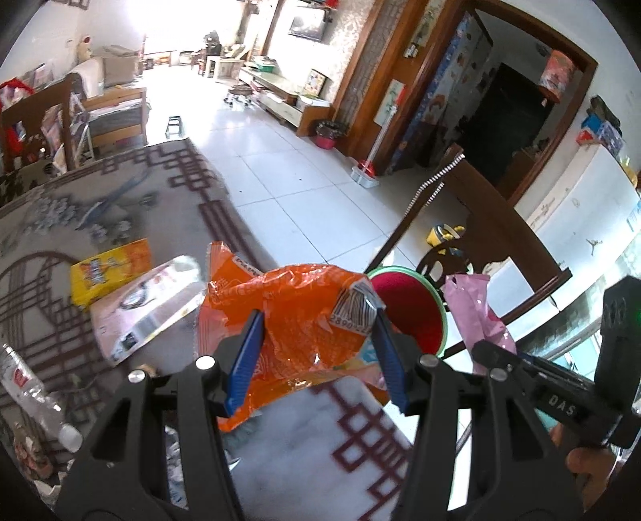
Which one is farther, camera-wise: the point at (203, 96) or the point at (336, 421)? The point at (203, 96).
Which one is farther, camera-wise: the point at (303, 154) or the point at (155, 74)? The point at (155, 74).
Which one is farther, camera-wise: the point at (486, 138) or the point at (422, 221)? The point at (486, 138).
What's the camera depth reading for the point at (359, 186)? 2.10 metres.
